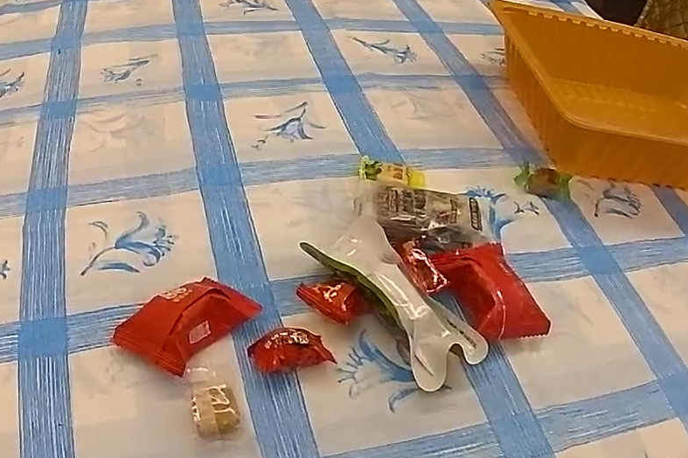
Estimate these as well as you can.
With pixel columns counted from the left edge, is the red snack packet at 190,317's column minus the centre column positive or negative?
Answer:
Negative.
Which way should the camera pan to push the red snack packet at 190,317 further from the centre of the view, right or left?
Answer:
Right.
